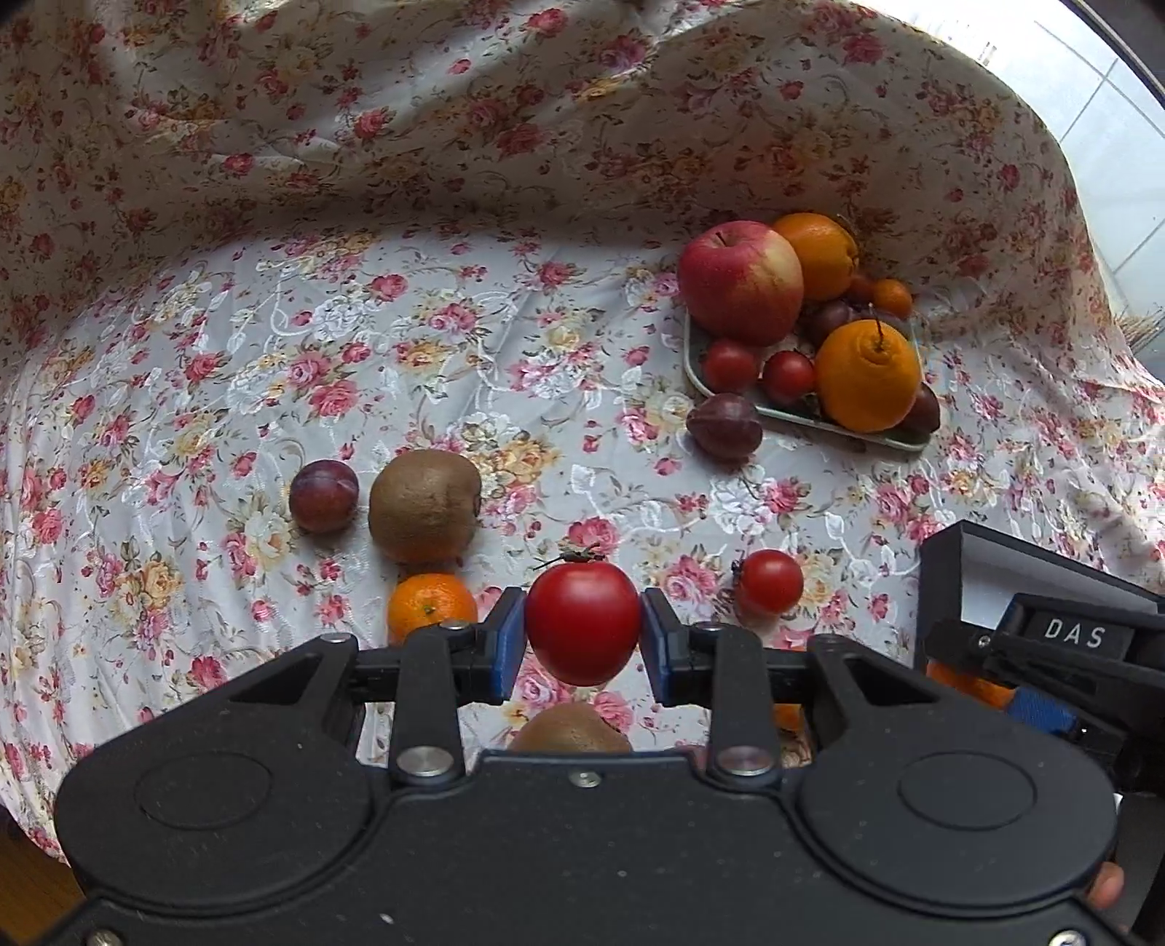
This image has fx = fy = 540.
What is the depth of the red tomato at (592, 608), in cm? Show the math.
Actual size ≈ 3.1 cm
Edge pixels: (540, 662), (626, 575)
Size in pixels = √((626 - 540)² + (662 - 575)²) = 122 px
Distance = focal length × actual size / size in pixels = 540 × 3.1 / 122 = 13.7 cm
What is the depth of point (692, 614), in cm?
26.0
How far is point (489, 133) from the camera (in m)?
0.298
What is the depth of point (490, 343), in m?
0.310
